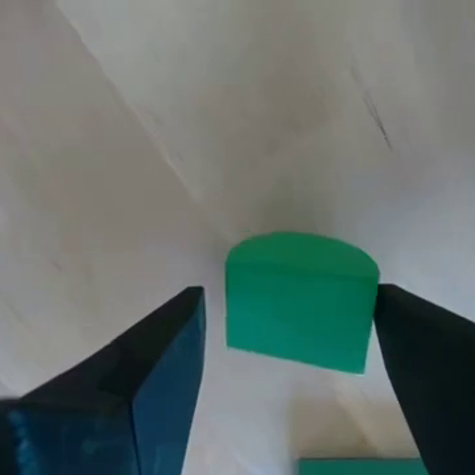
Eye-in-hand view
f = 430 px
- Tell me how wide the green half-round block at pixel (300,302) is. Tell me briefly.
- That'd be about 0.037 meters.
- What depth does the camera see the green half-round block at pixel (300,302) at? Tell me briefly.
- Approximately 0.108 meters.
